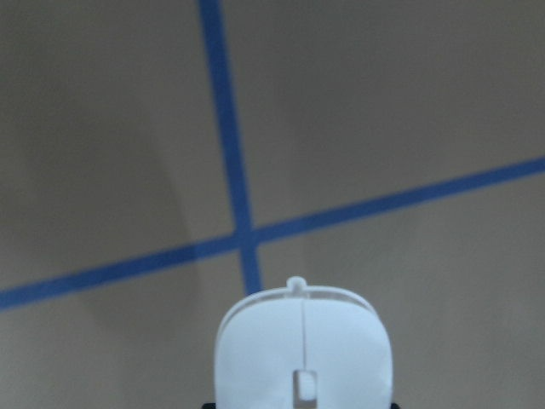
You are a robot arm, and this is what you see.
Between the spot at pixel (272, 240) and the mouse @ (303, 351), the lens is nearest to the mouse @ (303, 351).
The distance separating the spot at pixel (272, 240) and the mouse @ (303, 351) is roughly 9.7 cm.
The spot at pixel (498, 48) appears at a camera distance of 21.6 cm.
Judging by eye, the spot at pixel (74, 333) is 20.2 cm from the camera.
The spot at pixel (28, 187) sits 17.8 cm from the camera.
Along the camera's viewing axis, the spot at pixel (163, 83) is 18.0 cm out.
